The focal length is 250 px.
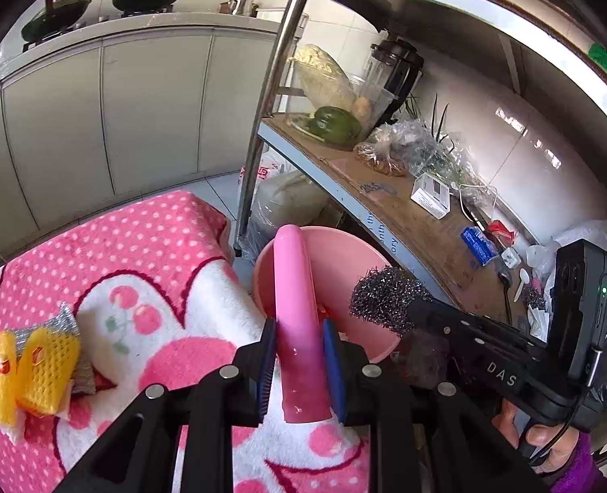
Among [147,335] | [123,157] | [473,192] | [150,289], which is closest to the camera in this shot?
[147,335]

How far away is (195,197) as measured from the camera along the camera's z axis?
0.311m

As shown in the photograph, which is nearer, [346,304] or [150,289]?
[150,289]

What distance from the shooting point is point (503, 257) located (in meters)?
0.420

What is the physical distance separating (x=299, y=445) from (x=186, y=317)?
0.156 metres

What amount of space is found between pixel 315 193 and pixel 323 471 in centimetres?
59.9

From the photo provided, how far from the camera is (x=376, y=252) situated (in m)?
0.389

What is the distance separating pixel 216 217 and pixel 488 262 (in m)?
0.462

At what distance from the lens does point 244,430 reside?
0.515 feet

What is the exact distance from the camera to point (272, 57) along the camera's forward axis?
1.381ft

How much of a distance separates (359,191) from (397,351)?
43.3 centimetres

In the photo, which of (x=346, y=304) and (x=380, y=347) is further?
(x=346, y=304)

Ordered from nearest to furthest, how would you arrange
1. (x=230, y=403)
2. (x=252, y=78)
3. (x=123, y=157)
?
(x=230, y=403) → (x=123, y=157) → (x=252, y=78)

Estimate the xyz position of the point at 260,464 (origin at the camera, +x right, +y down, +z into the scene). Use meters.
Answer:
(-0.034, 0.173, 0.139)

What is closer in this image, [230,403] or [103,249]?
[230,403]

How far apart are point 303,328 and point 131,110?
94.2cm

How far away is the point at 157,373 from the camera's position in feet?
0.548

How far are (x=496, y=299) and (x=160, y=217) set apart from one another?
0.515m

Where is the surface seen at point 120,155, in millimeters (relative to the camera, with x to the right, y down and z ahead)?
(-685, -357, 708)

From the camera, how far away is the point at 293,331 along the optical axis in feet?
0.372

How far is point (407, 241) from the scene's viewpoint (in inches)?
13.67

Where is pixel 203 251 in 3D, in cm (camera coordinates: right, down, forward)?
(-10.7, 0.5, 25.1)

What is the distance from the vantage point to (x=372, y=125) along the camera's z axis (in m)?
0.470
